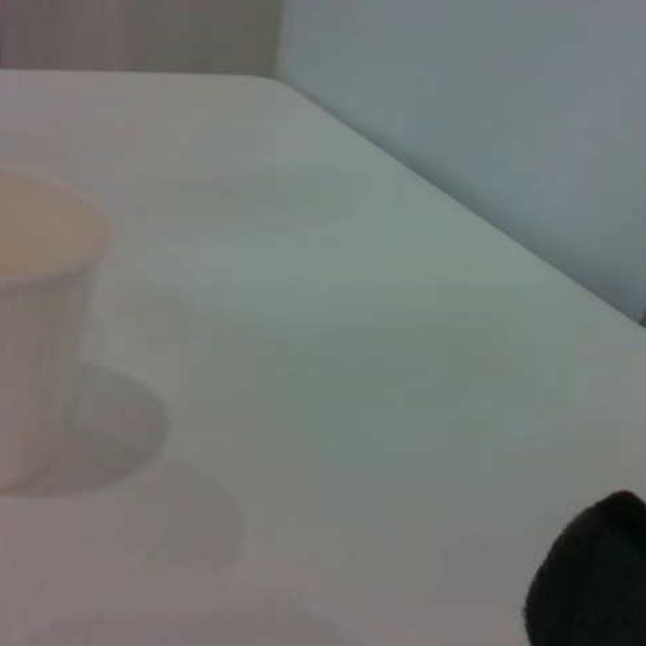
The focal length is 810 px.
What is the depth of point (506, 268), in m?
0.48
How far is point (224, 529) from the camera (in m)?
0.27
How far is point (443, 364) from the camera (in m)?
0.38
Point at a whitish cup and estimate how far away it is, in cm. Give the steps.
Pixel: (42, 236)
Edges: (41, 178), (41, 469)
Size in the image = 469 - 178 = 291 px
Actual size ~ 9.3 cm
Distance = focal length * actual size / size in the image = 810 * 9.3 / 291 = 25.9 cm
